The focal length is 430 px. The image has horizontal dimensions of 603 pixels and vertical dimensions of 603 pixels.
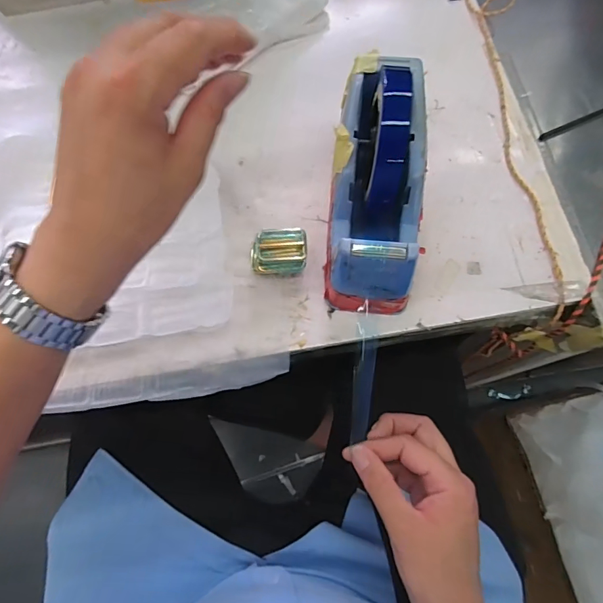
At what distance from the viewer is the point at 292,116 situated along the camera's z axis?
454mm

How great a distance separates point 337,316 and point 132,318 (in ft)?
0.596

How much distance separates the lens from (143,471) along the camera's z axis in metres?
0.543

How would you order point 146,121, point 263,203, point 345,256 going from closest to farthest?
point 146,121
point 345,256
point 263,203

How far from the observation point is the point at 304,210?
1.377ft

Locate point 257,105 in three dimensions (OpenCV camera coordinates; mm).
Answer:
(-47, -209, 452)

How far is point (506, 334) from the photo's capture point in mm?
451

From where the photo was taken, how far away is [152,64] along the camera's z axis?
7.97 inches

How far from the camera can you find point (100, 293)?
25.0 cm

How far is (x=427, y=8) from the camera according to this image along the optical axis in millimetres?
488

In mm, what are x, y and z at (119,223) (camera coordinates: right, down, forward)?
(-96, -41, 224)

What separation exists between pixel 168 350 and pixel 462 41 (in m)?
0.450

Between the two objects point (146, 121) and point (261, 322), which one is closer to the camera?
point (146, 121)

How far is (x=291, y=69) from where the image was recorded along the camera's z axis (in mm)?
470

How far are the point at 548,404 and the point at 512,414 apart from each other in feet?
0.200

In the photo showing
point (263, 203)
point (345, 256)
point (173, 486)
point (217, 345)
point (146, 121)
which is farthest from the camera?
point (173, 486)

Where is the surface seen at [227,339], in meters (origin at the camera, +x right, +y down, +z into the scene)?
(-0.065, 0.033, 0.375)

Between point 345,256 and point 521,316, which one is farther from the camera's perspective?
point 521,316

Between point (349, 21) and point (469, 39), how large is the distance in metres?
0.136

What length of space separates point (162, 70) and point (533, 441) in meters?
0.793

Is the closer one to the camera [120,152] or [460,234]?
[120,152]

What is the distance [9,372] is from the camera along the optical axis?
246 millimetres

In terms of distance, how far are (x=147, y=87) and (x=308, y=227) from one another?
22.9 cm
